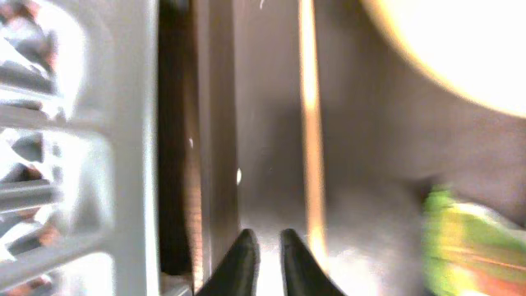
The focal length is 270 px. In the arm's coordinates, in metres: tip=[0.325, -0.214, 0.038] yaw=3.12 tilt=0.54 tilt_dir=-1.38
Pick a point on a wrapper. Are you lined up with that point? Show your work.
Wrapper: at (468, 239)
Spot straight below the gripper: (273, 220)
Gap right in the picture ≈ 0.086 m
Gap up in the picture ≈ -0.003 m
Picture right, in the arm's axes = (cos(yaw), sin(yaw)) = (cos(3.12), sin(3.12)) = (-1.000, 0.022)
Picture up, in the arm's axes = (-sin(yaw), cos(yaw)) = (-0.022, -1.000)
Move = gap right × picture right + gap up × picture up = 0.086 × (-1.000, 0.022) + (-0.003) × (-0.022, -1.000) = (-0.086, 0.005) m
Target = tip + move = (0.325, -0.214) + (-0.086, 0.005) = (0.239, -0.209) m
Distance to move = √((-0.086)² + 0.005²) = 0.086 m
Lined up (within 0.02 m)? 0.086 ≥ 0.02, so no
